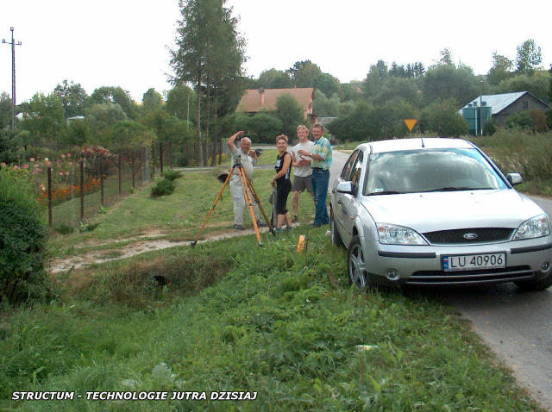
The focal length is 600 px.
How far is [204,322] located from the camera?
243 inches

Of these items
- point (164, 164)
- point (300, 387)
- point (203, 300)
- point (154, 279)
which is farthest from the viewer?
point (164, 164)

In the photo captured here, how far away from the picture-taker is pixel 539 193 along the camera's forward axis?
15.8m

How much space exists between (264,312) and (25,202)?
3.70 metres

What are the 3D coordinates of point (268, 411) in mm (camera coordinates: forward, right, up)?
(3650, -44, -1243)

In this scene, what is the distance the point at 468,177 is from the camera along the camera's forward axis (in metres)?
6.76

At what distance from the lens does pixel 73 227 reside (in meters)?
13.8

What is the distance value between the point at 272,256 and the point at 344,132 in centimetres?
7313

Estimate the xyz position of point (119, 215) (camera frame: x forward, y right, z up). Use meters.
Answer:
(15.91, -4.12, -0.26)

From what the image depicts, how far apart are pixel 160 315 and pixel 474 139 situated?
32509mm

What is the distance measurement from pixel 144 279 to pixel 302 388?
5596 millimetres

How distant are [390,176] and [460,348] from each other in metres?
2.81

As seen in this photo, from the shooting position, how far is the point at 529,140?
18703mm

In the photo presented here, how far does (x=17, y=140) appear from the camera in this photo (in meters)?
22.2

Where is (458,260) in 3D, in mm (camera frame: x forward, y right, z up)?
(5402, 1631, -490)

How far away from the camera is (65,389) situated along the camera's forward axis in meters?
4.61

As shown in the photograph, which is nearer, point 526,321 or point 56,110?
point 526,321

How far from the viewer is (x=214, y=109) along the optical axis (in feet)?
143

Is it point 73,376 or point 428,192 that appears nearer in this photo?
point 73,376

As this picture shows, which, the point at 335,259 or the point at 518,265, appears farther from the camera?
the point at 335,259

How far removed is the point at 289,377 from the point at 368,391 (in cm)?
66

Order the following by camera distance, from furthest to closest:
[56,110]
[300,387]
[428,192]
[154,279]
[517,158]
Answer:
1. [56,110]
2. [517,158]
3. [154,279]
4. [428,192]
5. [300,387]

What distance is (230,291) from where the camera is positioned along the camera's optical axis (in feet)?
24.3
